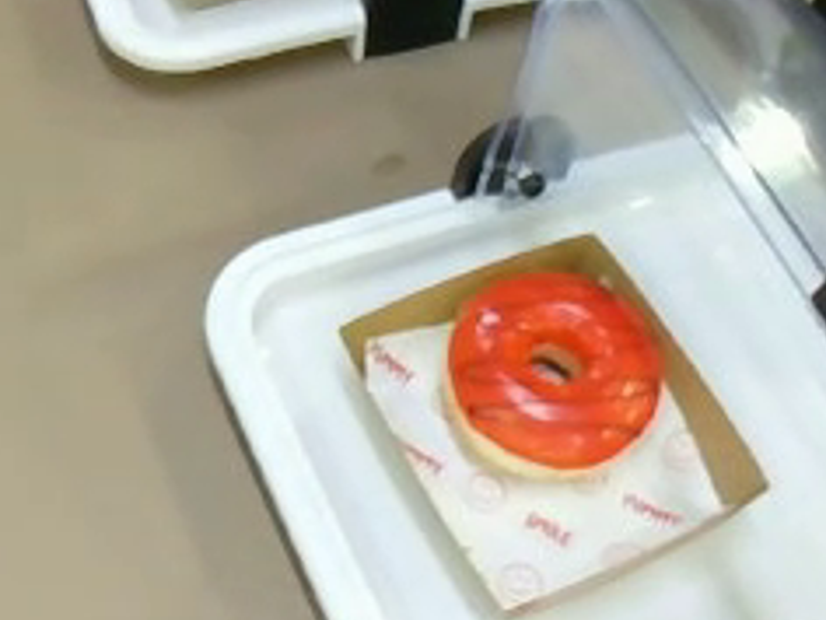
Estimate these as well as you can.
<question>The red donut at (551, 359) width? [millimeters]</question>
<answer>87 millimeters</answer>
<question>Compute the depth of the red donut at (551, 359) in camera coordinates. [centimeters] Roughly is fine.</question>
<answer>52 centimeters</answer>
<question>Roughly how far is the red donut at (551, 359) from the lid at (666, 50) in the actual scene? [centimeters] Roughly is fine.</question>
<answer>15 centimeters</answer>
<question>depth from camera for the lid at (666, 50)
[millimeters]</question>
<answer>410 millimeters</answer>
